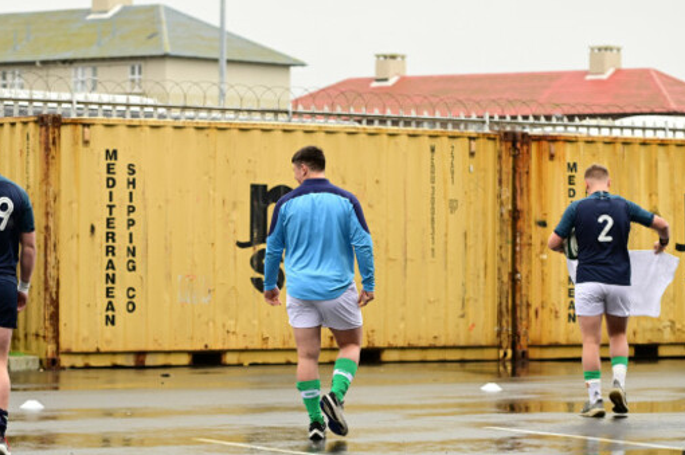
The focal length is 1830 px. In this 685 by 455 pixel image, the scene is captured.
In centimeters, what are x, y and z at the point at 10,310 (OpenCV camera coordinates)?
(-197, 49, 1083)

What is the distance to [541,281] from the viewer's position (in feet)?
68.6

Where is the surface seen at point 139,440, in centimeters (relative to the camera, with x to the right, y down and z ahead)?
(-132, 138, 1184)

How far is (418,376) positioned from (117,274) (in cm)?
329

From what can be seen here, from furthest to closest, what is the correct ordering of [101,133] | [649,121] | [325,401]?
[649,121], [101,133], [325,401]

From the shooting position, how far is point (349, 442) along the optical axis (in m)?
11.8

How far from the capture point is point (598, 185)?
1422 cm

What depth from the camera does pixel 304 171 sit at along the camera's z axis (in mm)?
12106

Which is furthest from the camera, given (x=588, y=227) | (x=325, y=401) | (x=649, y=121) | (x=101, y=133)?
(x=649, y=121)

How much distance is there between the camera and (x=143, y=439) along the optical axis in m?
11.9

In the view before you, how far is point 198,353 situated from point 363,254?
762cm

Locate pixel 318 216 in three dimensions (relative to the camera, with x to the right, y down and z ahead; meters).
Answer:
(-0.15, -0.07, 12.01)

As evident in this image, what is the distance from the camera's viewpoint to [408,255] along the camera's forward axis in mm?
20230

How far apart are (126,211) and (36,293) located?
49.1 inches

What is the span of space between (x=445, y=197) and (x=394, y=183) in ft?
2.28

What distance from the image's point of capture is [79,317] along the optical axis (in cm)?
1872

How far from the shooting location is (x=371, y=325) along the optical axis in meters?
20.1

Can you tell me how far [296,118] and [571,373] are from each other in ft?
19.1

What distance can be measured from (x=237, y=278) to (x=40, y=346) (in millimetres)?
2208

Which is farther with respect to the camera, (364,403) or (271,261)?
(364,403)

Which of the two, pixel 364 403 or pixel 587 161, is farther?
pixel 587 161

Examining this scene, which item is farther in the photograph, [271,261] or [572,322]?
[572,322]

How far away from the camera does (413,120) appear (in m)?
21.2
